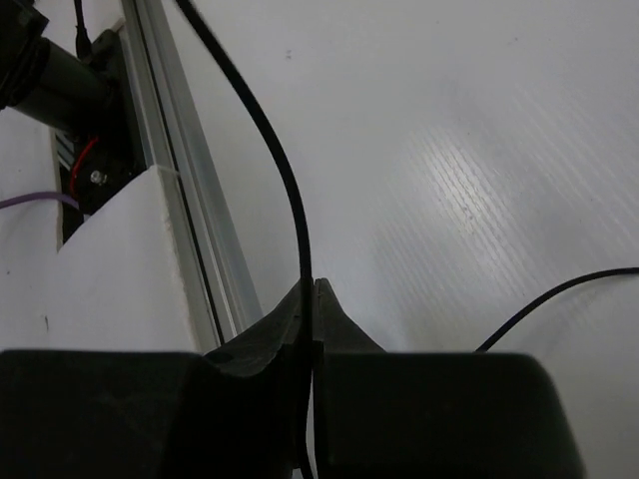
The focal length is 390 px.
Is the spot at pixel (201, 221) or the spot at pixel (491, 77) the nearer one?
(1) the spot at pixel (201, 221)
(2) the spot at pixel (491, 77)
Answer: (2) the spot at pixel (491, 77)
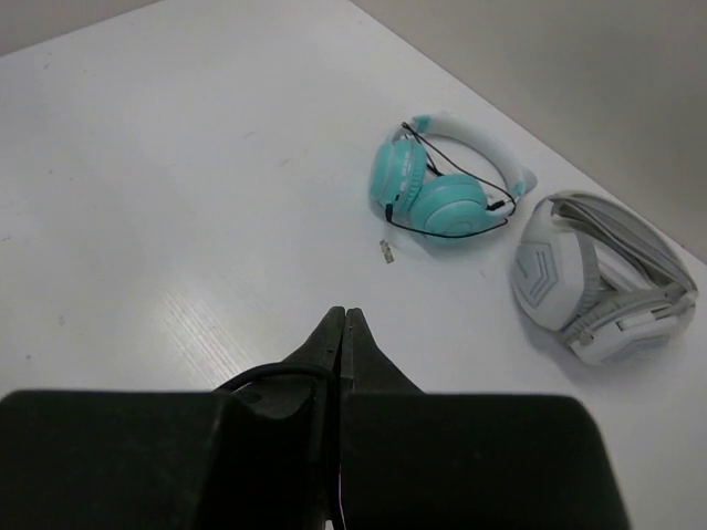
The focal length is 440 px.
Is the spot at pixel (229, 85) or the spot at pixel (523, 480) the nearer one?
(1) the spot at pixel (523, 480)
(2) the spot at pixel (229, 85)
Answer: (1) the spot at pixel (523, 480)
